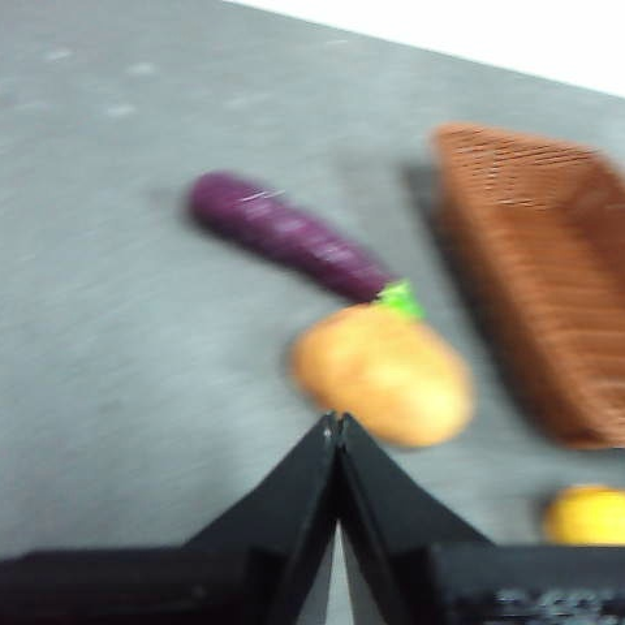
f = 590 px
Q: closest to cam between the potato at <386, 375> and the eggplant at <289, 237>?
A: The potato
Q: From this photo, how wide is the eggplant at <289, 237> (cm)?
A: Roughly 4.0 cm
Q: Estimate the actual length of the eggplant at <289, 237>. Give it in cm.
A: Roughly 13.8 cm
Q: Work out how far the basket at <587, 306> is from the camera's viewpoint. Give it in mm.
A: Roughly 473 mm
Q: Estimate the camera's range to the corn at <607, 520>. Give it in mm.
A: Roughly 290 mm
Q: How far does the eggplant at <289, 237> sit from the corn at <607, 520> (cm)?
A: Roughly 23.3 cm
